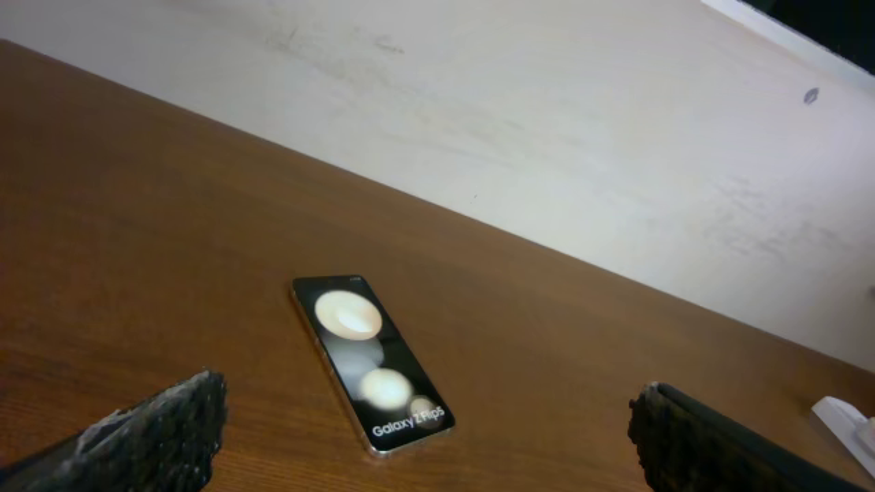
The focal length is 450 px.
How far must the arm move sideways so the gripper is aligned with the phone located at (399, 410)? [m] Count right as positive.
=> -0.026
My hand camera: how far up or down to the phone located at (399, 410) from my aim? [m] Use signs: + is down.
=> +0.164
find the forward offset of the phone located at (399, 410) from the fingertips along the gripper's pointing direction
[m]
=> 0.154
